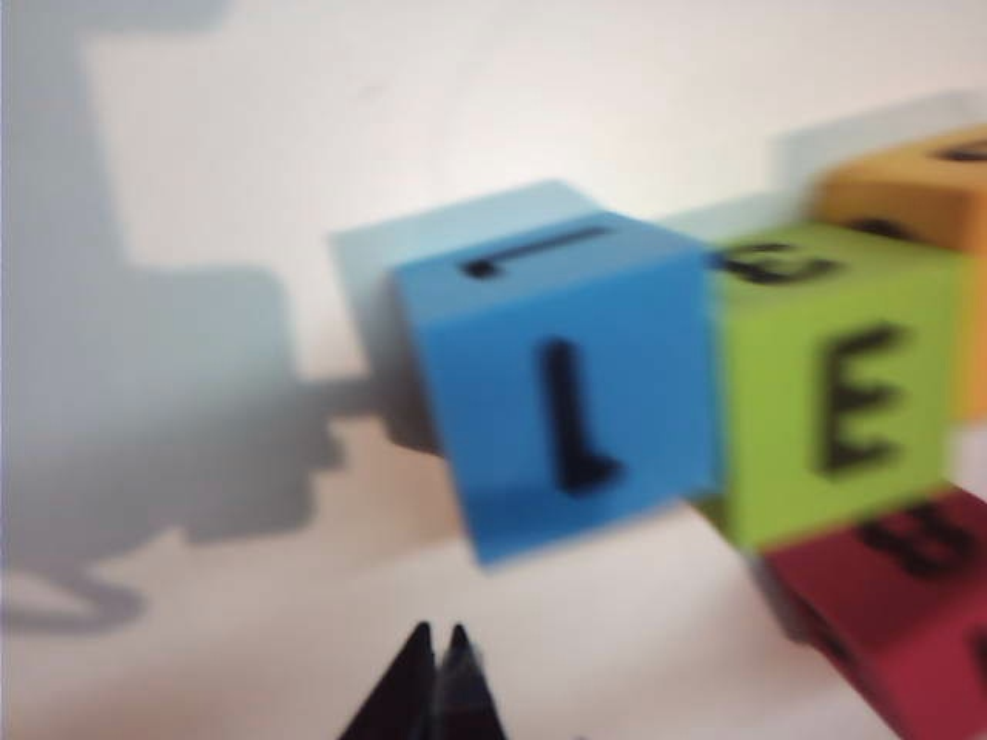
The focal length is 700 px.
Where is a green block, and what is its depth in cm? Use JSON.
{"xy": [838, 322], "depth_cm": 12.4}
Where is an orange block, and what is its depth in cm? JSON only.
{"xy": [919, 191], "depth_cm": 13.4}
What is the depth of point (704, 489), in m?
0.132
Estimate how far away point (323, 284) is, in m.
0.151
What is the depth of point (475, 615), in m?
0.192
